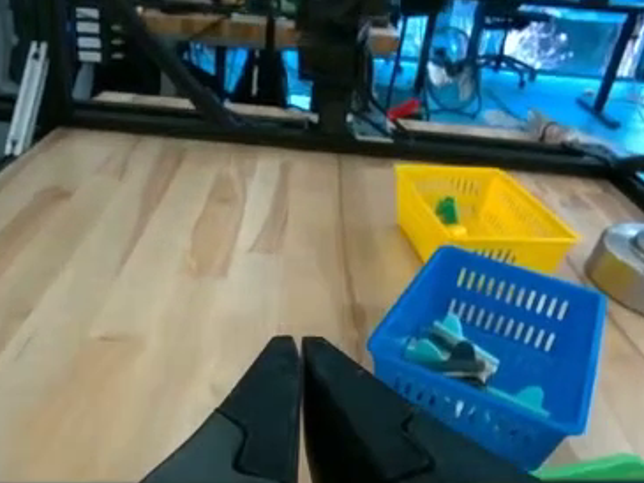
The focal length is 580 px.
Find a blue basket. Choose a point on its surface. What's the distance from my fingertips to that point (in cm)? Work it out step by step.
Where the fingertips would meet: at (311, 368), depth ~ 10.9 cm
Blue basket: at (531, 316), depth ~ 40.4 cm
Forward = object depth - fingertip depth = 40.4 - 10.9 = 29.5 cm
Right of the fingertips ~ 18.5 cm
Down from the fingertips ~ 1.4 cm
Distance = sqrt(forward**2 + right**2 + down**2) = sqrt(29.5**2 + 18.5**2 + 1.4**2) = 34.8 cm
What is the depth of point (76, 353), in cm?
38.1
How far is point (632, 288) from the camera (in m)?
0.471
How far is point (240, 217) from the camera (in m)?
0.569
